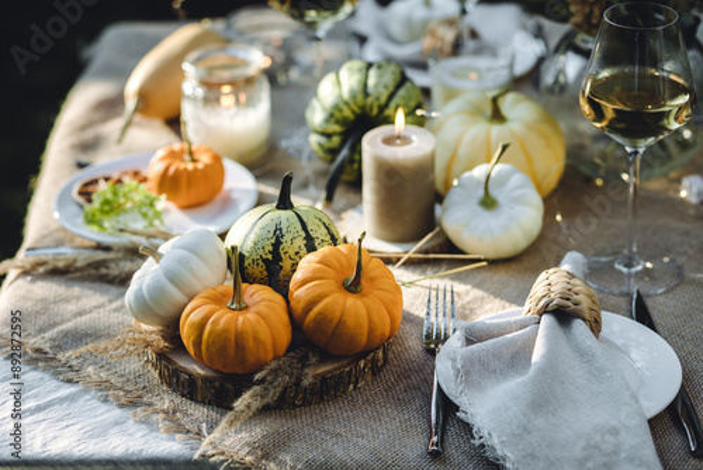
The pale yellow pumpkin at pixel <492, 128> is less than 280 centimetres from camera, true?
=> Yes.
